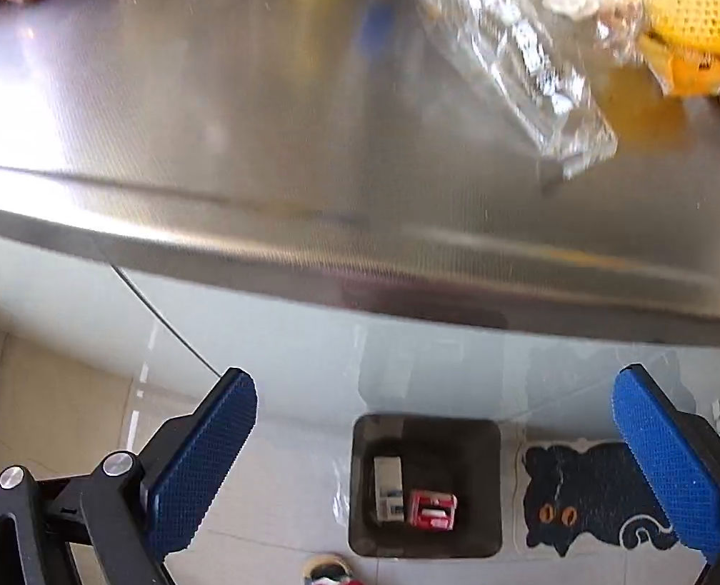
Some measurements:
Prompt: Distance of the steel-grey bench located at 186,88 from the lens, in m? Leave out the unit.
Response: 0.175

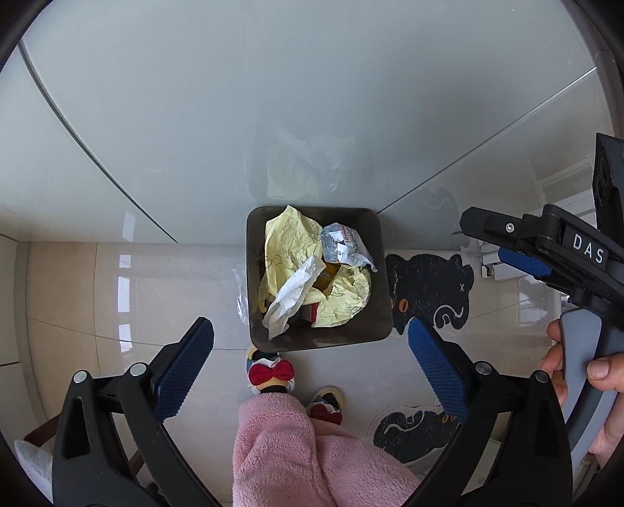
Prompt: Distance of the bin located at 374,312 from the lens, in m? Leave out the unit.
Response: 0.350

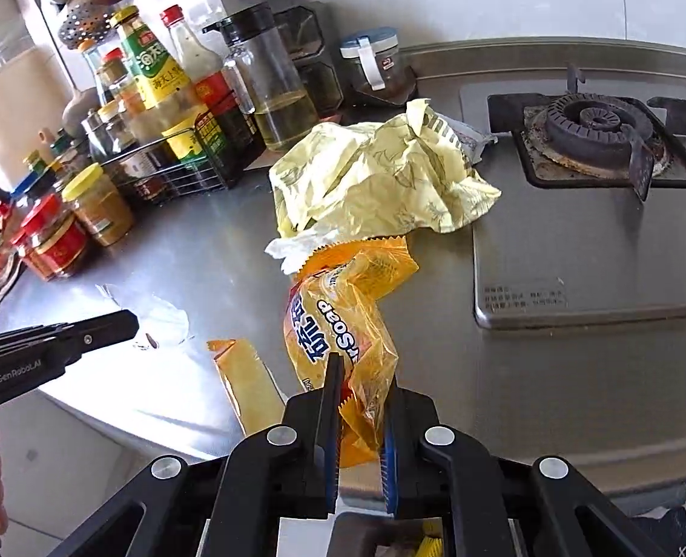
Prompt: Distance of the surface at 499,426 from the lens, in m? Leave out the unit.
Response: 0.172

